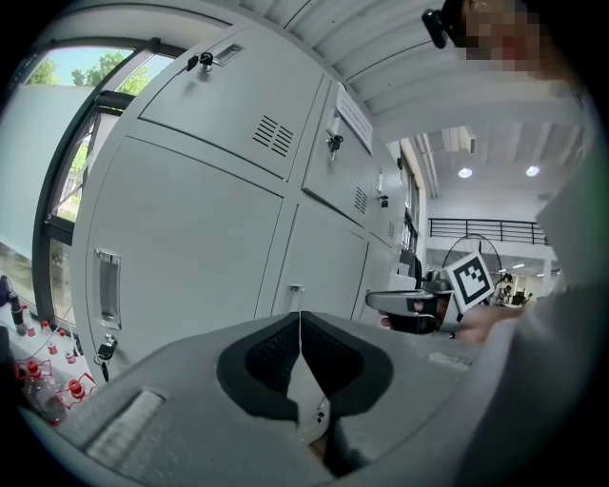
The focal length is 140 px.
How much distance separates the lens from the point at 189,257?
0.522 feet

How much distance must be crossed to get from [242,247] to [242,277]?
45mm

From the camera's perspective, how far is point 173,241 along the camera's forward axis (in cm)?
14.6

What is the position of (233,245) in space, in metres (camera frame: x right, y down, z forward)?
(-0.101, 0.006, 0.196)

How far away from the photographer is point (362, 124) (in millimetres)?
396

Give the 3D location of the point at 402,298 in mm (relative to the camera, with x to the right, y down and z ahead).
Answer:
(148, 84, 181)

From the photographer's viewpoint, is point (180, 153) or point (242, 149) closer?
point (180, 153)

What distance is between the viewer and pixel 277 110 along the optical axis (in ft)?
0.71

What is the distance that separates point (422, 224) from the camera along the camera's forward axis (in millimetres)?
4613

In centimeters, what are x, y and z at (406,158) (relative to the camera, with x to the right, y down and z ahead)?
(338.3, -273.6, 370.9)

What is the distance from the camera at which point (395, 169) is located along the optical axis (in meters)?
0.61

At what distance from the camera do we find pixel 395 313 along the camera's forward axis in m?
0.18

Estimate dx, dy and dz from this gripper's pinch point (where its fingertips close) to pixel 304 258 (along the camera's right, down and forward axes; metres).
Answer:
(-0.007, -0.021, 0.167)

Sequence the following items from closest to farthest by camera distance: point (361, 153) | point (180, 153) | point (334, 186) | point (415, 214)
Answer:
point (180, 153), point (334, 186), point (361, 153), point (415, 214)

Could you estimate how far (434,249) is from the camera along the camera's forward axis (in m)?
4.77

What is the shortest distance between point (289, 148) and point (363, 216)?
28.5 centimetres

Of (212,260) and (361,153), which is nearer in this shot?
(212,260)

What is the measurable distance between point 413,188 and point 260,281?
620.7 centimetres

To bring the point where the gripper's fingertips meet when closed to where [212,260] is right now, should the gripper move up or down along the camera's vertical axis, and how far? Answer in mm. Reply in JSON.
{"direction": "up", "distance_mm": 28}

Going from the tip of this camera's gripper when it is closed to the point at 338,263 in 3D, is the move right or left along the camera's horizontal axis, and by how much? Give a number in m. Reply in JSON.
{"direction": "right", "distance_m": 0.078}

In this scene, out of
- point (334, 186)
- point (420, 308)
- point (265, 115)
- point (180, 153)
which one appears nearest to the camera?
point (180, 153)

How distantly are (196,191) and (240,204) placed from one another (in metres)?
0.06

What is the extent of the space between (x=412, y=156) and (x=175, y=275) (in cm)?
571.2

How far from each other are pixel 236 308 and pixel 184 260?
0.11 meters

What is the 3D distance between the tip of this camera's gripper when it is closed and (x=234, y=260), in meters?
0.14

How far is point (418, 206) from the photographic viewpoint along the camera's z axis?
4788 millimetres

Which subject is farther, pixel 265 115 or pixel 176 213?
pixel 265 115
